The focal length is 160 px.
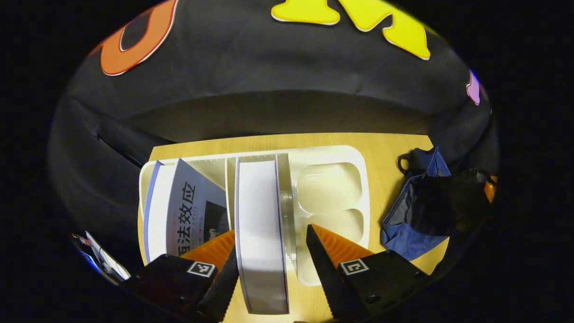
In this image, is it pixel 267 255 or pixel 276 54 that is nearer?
pixel 267 255

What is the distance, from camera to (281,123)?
36.6cm

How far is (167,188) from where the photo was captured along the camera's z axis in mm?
92

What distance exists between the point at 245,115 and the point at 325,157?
0.230 m

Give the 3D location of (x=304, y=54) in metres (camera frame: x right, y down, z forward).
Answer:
(0.033, -0.212, 0.198)

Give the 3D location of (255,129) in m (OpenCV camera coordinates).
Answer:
(-0.082, -0.095, 0.382)

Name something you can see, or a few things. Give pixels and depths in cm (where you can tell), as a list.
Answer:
- white bookshelf (330, 155): 18.5 cm
- schoolbag (416, 214)
- grey-covered book (187, 212): 10.6 cm

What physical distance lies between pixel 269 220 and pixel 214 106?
0.292 m

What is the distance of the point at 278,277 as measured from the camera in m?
0.079

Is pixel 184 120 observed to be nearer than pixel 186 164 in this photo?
No

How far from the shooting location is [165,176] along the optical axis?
3.90 inches

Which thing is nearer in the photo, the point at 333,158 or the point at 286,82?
the point at 333,158

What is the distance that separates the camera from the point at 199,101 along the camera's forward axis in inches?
9.98

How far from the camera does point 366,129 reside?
41.5 centimetres

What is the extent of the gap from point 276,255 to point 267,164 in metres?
0.085

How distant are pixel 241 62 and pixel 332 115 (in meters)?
0.248

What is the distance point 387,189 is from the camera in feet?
1.157

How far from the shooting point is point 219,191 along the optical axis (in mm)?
186
